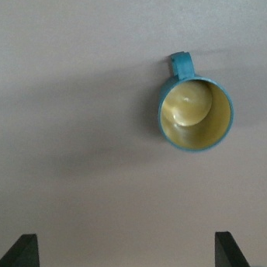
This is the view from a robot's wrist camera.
<question>Which direction along the image's vertical axis must the gripper shift to point at the cup at pixel [196, 115]?
(A) up (B) down</question>
<answer>(A) up</answer>
<question>Operator question: is the cup at pixel [196, 115] on the right of the gripper?
(A) No (B) Yes</question>
<answer>(B) Yes</answer>
<question>Along the tool's pointing axis, how far past the tip is the cup at pixel [196, 115]?
(A) 2.5 centimeters (B) 5.5 centimeters (C) 11.9 centimeters (D) 25.7 centimeters</question>
<answer>(D) 25.7 centimeters</answer>
